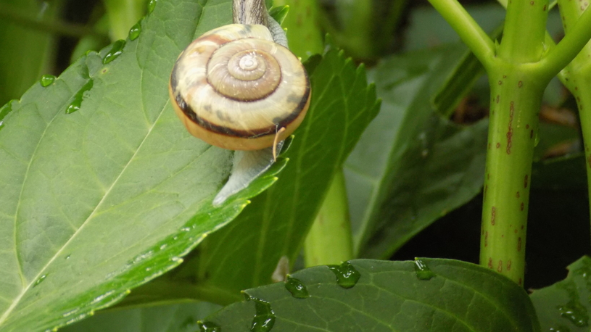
[request] What gripper opening do I need for the snail shell? A rough figure will do.
[reply] 0.02 metres
[request] Would a 0.02 metres slot accommodate the green plant stem at [508, 167] widthwise? (Y/N)
[reply] Y
[request] Distance, the wet leaf at [296, 182] to the snail shell at [240, 88]? A rough figure will do.
[reply] 0.02 metres
